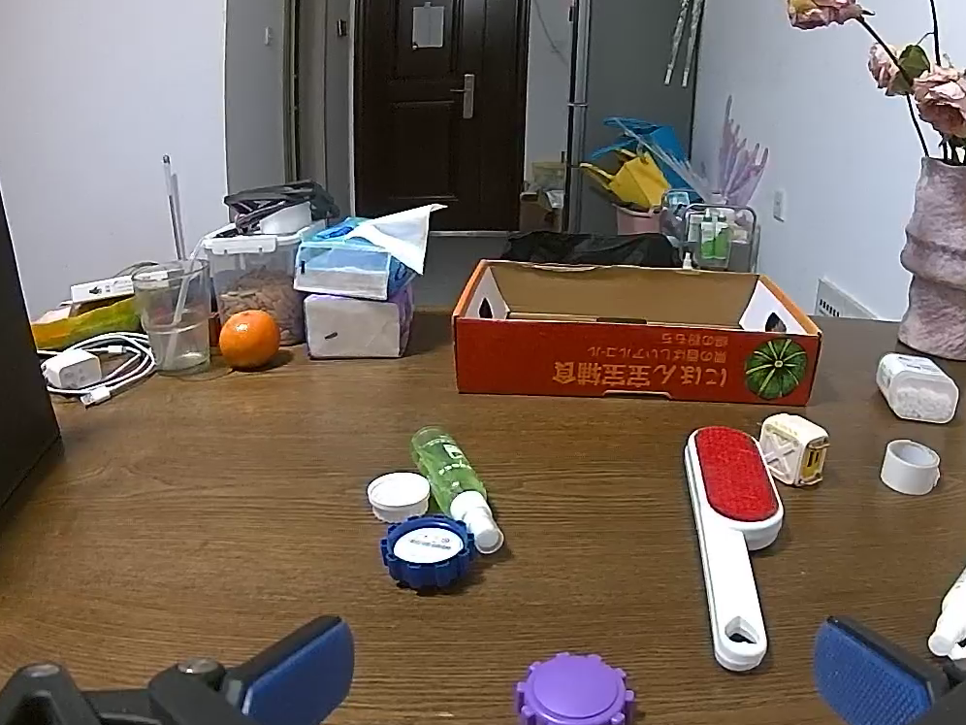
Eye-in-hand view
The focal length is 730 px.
Q1. Which horizontal direction does the purple cap at (x=570, y=701) take toward the blue lid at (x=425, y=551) in this image, right or left?
A1. Left

Q2. Relative to the photo, should the red cardboard box at (x=532, y=328) be pushed down or up so it arrives at the purple cap at (x=570, y=701)?
A2. Down

Q3. Look at the red cardboard box at (x=532, y=328). Is the blue lid closer to the camera than that, or farther?
A3. Closer

Q4. Determine whether the green bottle is down or up from the red cardboard box at (x=532, y=328) in the image.
A4. Down

